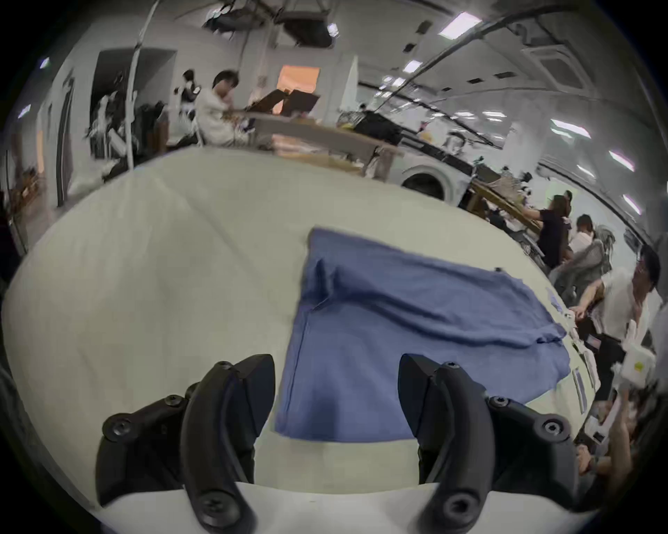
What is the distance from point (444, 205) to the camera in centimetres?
87.9

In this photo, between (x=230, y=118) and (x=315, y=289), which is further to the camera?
(x=230, y=118)

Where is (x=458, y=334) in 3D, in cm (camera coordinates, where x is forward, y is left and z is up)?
(23.6, -17.6, -9.6)

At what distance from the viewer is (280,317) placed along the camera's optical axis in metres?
0.205

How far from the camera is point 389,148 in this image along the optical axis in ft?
2.993

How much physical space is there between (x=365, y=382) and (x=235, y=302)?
162 millimetres

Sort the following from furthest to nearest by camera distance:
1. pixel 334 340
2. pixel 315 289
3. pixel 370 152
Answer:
pixel 370 152 > pixel 315 289 > pixel 334 340

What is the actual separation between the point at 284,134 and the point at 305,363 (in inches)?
47.44

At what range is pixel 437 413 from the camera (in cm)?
6.0

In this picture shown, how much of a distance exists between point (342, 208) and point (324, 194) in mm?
88

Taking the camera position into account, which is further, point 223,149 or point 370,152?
point 370,152

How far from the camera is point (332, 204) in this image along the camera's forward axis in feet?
1.533

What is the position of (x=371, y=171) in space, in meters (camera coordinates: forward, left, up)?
(1.200, -0.243, 0.639)

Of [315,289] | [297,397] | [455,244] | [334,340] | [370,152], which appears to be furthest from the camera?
[370,152]

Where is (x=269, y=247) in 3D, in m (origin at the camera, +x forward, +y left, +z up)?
(0.287, 0.097, 0.031)

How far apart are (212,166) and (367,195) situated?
0.534 m

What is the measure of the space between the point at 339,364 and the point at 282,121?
111.7 cm

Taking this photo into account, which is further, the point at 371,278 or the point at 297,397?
the point at 371,278

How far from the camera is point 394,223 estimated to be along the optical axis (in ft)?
1.592

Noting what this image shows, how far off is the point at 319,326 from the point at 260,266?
0.114m

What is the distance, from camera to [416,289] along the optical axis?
288mm

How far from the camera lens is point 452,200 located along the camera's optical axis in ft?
3.999

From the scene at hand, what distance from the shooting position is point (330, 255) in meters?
0.294
